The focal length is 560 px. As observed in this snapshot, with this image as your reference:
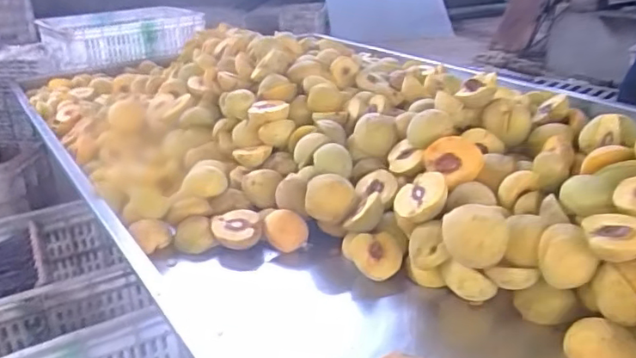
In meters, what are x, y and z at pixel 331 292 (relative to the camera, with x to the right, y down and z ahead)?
(0.017, 0.143, 0.712)

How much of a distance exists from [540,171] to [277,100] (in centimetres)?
48.1

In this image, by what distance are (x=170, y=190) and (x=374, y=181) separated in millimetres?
334

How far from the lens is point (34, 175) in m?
1.544

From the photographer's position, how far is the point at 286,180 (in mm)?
838

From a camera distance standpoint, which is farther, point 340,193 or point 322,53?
point 322,53

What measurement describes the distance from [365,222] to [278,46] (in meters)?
0.589

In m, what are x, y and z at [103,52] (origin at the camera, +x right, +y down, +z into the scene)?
(-0.662, -0.391, 1.733)

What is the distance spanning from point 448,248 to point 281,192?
279 mm

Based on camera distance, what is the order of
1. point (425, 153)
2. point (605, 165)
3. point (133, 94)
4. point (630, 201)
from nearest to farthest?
point (630, 201) → point (605, 165) → point (425, 153) → point (133, 94)

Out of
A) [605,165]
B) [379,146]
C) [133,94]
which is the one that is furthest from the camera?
[133,94]

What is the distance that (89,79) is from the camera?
4.804 feet

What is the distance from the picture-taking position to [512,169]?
74.7cm

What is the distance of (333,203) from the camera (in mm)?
779

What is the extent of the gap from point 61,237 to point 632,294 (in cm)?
109.5

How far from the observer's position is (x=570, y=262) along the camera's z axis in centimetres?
59.9

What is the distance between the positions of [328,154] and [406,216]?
8.34 inches

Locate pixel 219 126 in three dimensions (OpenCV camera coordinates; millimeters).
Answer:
(-182, -98, 1040)

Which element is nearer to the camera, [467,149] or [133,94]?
[467,149]

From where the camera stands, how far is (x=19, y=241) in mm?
1132

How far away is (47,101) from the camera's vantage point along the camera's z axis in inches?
51.91

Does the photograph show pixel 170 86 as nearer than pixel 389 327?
No

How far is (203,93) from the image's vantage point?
115.6 cm
